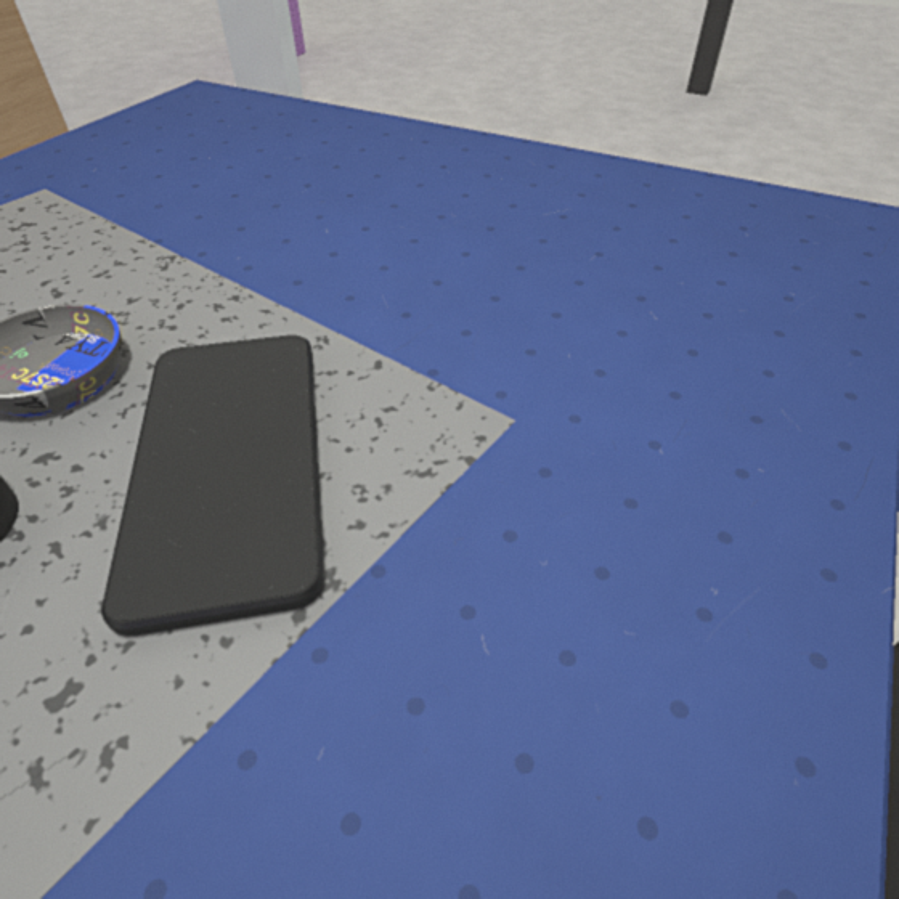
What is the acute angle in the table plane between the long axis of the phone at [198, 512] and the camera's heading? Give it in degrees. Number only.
10
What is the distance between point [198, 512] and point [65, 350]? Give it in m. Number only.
0.140
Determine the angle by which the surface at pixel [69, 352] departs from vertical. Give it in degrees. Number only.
90
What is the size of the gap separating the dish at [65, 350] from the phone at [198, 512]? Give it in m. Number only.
0.016
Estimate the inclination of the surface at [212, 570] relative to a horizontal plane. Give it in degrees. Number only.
0
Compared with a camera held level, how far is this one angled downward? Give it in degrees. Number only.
46
